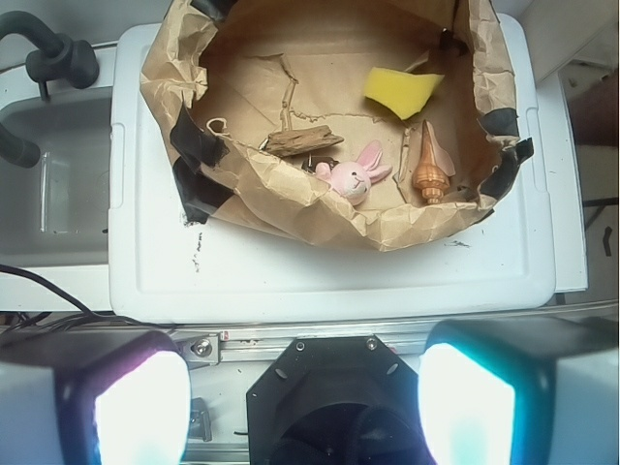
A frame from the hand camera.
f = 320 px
The actual distance between the spot at pixel (245, 93) and the spot at pixel (220, 147) is close to 5.7 inches.
The spot at pixel (420, 194) sits 11.6 inches from the camera.
In camera coordinates, the spot at pixel (192, 241) has a depth of 12.0 inches.
The spot at pixel (557, 254) has a depth from the camera of 11.8 inches.
Checking the spot at pixel (532, 252) against the spot at pixel (220, 147), the farther from the camera turns out to be the spot at pixel (532, 252).
Seen from the camera, the spot at pixel (484, 75) lies at a depth of 8.1 inches.
Straight-line distance, the spot at pixel (484, 75) to the spot at pixel (557, 254): 8.1 inches.
The distance from the spot at pixel (420, 194) to the spot at pixel (192, 241) is 8.6 inches.
